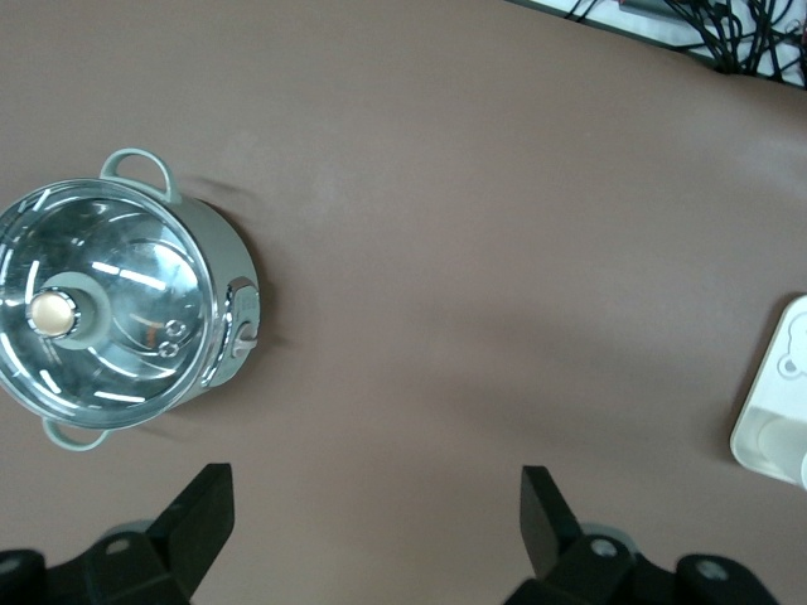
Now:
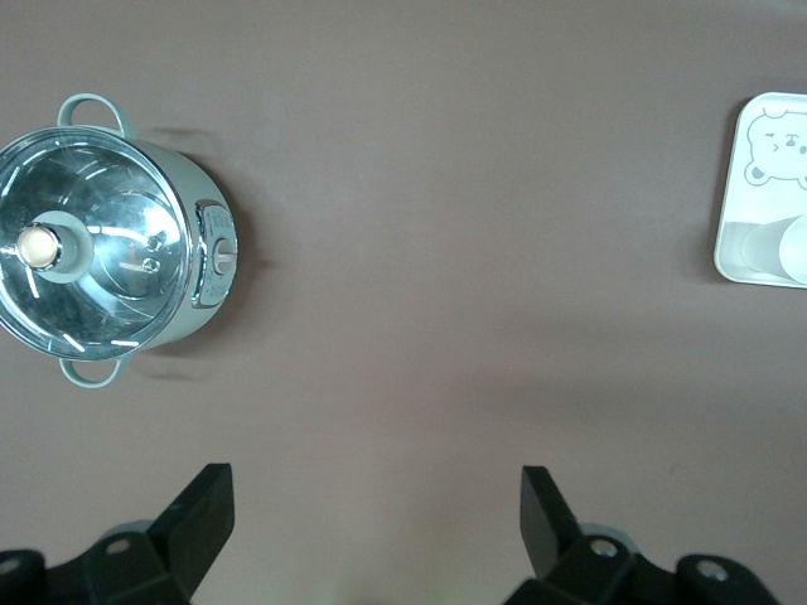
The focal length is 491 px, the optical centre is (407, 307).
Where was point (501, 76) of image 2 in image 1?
[564, 212]
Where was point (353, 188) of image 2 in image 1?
[390, 286]
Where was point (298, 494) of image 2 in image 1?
[260, 578]
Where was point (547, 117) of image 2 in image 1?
[601, 263]
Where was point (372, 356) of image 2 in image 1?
[370, 457]
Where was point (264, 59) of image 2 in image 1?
[328, 135]
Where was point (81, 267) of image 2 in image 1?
[95, 335]
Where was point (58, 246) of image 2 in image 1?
[75, 315]
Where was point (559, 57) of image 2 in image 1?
[625, 207]
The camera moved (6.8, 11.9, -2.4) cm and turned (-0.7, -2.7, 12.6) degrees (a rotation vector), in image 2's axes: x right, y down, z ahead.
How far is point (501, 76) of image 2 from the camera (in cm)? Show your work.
Same point in image 1: (564, 212)
Lens distortion: small
With the camera's turn undone = (564, 212) rotated by (0.7, 2.7, -12.6) degrees = (564, 169)
Disparity in y = 169 − 76 = 93 px
Pixels from centre = 169 − 307 = -138 px
Depth = (focal length × move down − pixels from centre × move ahead) ÷ disparity = (491 × 11.9 − (-138) × (-2.4)) ÷ 93 = (5842.9 − 331.2) ÷ 93 = 5511.7 ÷ 93 = 59.3 cm
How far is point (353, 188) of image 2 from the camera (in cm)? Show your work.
Same point in image 1: (390, 286)
Lens distortion: small
With the camera's turn undone = (390, 286) rotated by (0.7, 2.7, -12.6) degrees = (408, 282)
Disparity in y = 282 − 188 = 94 px
Pixels from centre = 282 − 307 = -25 px
Depth = (focal length × move down − pixels from centre × move ahead) ÷ disparity = (491 × 11.9 − (-25) × (-2.4)) ÷ 94 = (5842.9 − 60) ÷ 94 = 5782.9 ÷ 94 = 61.5 cm
